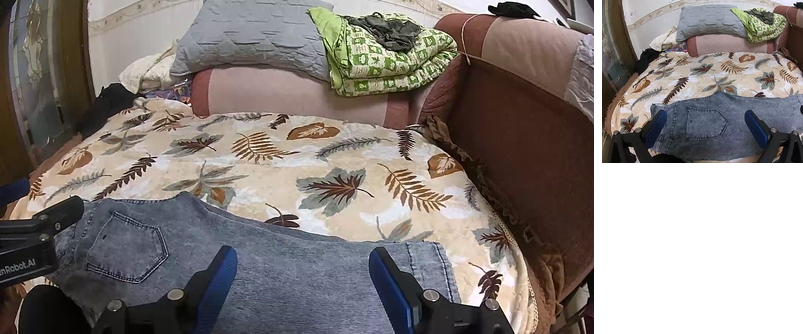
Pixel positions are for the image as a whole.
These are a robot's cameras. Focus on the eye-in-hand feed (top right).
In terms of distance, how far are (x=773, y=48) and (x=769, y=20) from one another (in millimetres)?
296

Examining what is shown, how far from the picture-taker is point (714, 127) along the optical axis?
250 mm

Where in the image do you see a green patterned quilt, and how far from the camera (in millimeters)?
[765, 26], 480 millimeters

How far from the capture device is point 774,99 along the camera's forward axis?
0.928 ft

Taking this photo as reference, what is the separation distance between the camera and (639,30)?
0.92 meters

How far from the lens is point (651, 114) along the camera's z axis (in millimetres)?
292

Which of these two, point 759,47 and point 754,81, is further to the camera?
point 759,47

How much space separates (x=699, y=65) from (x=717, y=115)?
0.40 metres

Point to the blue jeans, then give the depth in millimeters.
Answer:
[720,124], 256 millimeters

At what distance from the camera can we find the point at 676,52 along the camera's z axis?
776mm

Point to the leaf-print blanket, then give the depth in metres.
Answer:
(705, 74), 0.517 metres

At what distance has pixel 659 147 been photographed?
190 mm

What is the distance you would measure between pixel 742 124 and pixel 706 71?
0.38 m

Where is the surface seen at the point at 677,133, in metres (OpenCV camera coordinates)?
(-0.074, 0.150, 0.228)

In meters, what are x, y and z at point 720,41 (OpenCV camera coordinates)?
(0.151, -0.331, 0.700)

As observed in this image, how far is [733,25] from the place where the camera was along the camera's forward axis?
0.60 m

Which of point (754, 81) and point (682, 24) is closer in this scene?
point (754, 81)

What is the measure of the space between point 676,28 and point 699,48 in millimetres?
350

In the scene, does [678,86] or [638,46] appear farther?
[638,46]

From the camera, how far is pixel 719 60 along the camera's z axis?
0.63 metres

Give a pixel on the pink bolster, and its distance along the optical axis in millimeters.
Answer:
(728, 44), 697 millimeters
